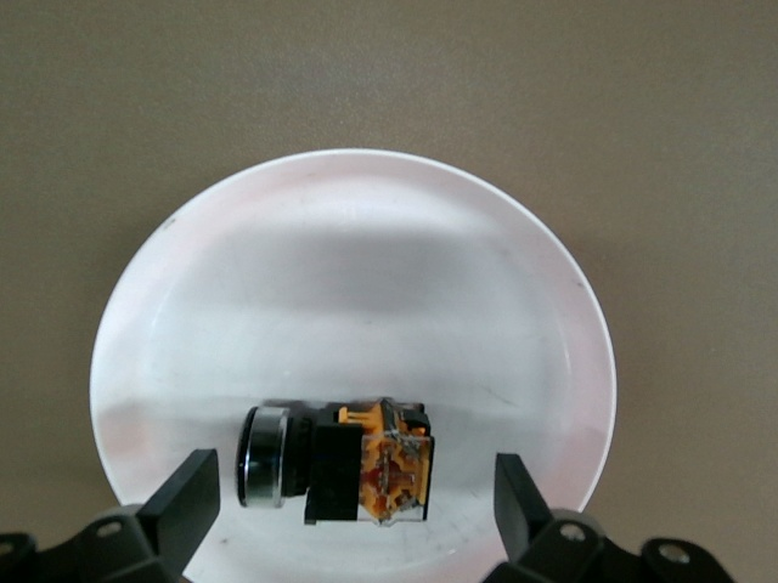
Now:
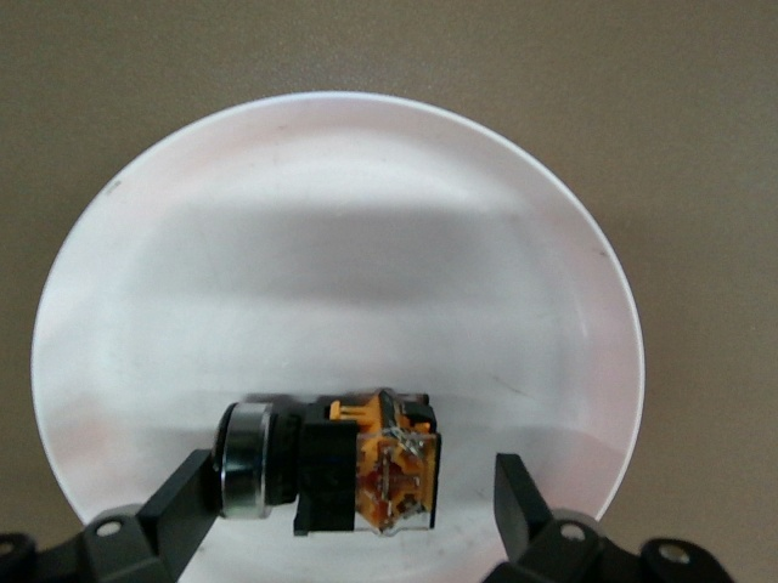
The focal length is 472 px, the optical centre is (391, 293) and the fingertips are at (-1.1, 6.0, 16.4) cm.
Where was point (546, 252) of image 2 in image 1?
[532, 281]
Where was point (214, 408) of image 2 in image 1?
[240, 412]
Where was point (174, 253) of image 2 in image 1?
[212, 278]
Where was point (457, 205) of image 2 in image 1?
[456, 239]
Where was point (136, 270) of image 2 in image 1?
[180, 292]
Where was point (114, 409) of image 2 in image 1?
[154, 412]
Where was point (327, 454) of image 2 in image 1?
[335, 453]
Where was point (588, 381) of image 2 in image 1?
[569, 394]
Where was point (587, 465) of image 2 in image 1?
[568, 467]
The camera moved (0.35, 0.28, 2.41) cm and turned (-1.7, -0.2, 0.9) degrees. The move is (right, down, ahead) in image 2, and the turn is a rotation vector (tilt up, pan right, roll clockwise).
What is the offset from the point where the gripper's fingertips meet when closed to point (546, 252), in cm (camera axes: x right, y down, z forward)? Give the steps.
Same point in image 1: (532, 281)
Lens distortion: small
With the camera's turn undone = (532, 281) rotated by (1.7, 0.2, -0.9) degrees = (534, 265)
Shift in y = 265 - 252 = 13 px
Pixels from centre = 265 - 293 = -28 px
Depth = (focal length * move down - pixels from centre * move ahead) / shift = (472 * 0.28 - (-28) * 2.41) / 13 = (132.16 - (-67.48)) / 13 = 199.64 / 13 = 15.4 cm
Right of the camera = (x - centre x) * depth / focal length = (546 - 391) * 15.4 / 472 = 5.1 cm
Down from the camera = (y - centre y) * depth / focal length = (252 - 293) * 15.4 / 472 = -1.3 cm
Offset = (right, down, depth) - fingertips = (5.1, -1.3, 15.4) - (-1.1, 6.0, 16.4) = (6.2, -7.3, -1.0) cm
Between the fingers? no
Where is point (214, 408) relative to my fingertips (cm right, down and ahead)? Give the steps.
Same point in image 1: (240, 412)
Lens distortion: small
With the camera's turn undone = (240, 412) rotated by (1.7, 0.2, -0.9) degrees = (245, 399)
Shift in x = 245 - 214 = 31 px
Pixels from centre = 245 - 391 = -146 px
Depth = (focal length * move right - pixels from centre * move ahead) / shift = (472 * 0.35 - (-146) * 2.41) / 31 = (165.2 - (-351.86)) / 31 = 517.06 / 31 = 16.7 cm
Right of the camera = (x - centre x) * depth / focal length = (214 - 391) * 16.7 / 472 = -6.3 cm
Down from the camera = (y - centre y) * depth / focal length = (408 - 293) * 16.7 / 472 = 4.1 cm
Offset = (right, down, depth) - fingertips = (-6.3, 4.1, 16.7) - (-1.1, 6.0, 16.4) = (-5.2, -1.9, 0.3) cm
Between the fingers? no
